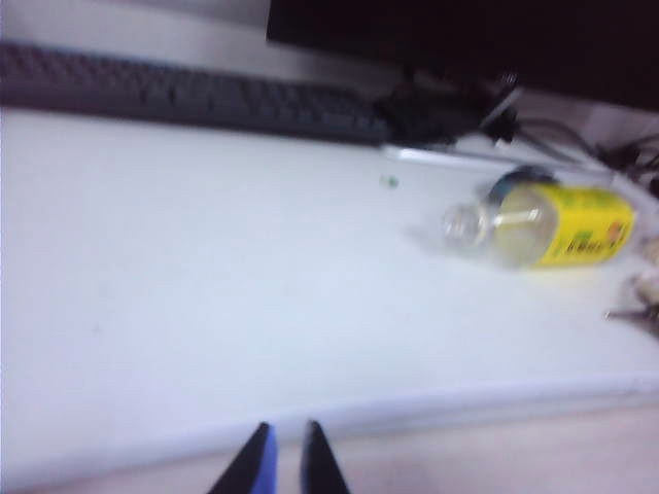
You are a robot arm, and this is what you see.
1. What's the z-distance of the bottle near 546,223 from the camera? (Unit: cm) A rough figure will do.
It's roughly 34 cm from the lens.
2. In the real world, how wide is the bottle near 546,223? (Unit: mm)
It measures about 63 mm.
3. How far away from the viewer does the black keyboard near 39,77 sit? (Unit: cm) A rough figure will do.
Estimated at 39 cm.
